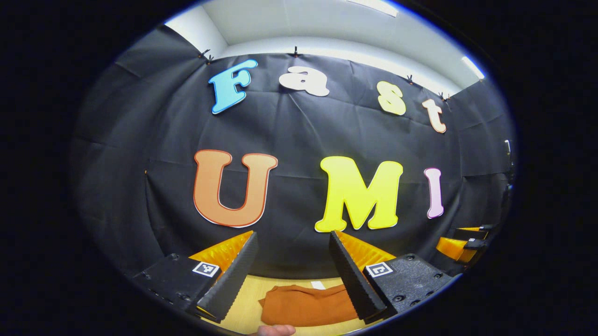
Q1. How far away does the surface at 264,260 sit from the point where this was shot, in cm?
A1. Roughly 44.6 cm.

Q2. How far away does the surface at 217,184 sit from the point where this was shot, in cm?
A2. Roughly 48.0 cm.

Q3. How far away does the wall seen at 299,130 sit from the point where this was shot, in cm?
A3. Roughly 52.3 cm.

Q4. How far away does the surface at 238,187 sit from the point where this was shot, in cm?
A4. Roughly 48.1 cm.

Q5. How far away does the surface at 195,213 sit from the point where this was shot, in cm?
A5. Roughly 45.8 cm.

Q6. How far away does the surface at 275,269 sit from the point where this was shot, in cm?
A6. Roughly 44.5 cm.

